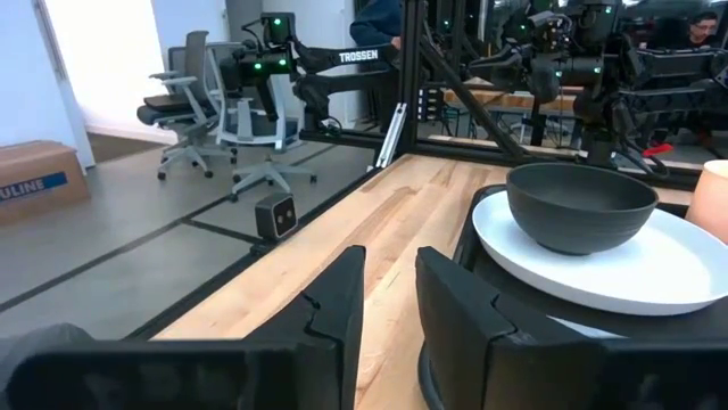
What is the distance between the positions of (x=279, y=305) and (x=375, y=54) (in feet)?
2.190

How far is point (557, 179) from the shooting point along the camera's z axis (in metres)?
0.474

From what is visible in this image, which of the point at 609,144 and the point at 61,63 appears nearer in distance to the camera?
the point at 609,144

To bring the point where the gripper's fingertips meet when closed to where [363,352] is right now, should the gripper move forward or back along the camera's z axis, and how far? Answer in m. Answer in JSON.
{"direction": "forward", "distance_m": 0.195}

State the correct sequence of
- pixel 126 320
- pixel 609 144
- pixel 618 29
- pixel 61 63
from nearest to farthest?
pixel 618 29
pixel 609 144
pixel 126 320
pixel 61 63

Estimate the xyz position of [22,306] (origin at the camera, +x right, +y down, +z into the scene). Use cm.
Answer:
(-144.2, 43.4, 156.5)

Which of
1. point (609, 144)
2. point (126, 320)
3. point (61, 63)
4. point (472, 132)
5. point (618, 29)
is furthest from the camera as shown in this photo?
point (61, 63)

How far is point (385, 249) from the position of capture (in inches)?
17.67

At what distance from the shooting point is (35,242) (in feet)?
6.828

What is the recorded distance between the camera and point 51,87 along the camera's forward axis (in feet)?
9.186

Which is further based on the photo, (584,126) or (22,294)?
(22,294)

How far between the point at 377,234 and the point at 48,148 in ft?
10.185

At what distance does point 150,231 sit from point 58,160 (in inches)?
40.16

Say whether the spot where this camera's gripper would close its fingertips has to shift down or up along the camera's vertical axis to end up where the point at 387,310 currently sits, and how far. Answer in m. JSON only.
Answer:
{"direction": "down", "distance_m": 0.081}

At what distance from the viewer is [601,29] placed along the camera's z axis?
1.802 ft

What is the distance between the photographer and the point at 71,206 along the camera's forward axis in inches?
99.06

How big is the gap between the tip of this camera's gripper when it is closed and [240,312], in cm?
28.1

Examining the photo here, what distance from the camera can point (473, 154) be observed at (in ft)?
2.493

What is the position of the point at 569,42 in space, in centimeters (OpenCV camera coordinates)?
(32.0, -24.8, 56.5)

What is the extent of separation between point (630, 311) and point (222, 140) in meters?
2.670

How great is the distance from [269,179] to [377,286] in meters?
2.528

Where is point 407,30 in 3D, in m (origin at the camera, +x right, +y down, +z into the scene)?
(0.090, -0.337, 0.715)

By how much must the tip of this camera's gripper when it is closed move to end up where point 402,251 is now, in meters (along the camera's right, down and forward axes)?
(0.039, 0.037, 0.340)

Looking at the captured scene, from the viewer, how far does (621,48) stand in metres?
0.569

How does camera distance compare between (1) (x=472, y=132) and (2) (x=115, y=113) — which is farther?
(2) (x=115, y=113)

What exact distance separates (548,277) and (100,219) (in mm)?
2698

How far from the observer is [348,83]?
2.792 ft
